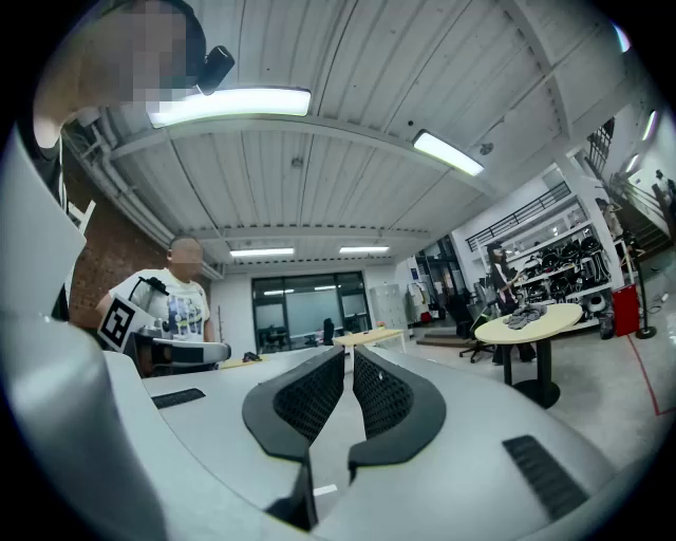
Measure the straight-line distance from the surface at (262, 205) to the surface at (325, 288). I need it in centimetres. around 331 cm
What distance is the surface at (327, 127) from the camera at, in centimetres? around 110 cm
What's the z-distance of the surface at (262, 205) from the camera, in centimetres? around 216 cm
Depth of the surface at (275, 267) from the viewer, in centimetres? around 444 cm
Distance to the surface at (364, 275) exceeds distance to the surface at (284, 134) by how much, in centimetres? around 401 cm
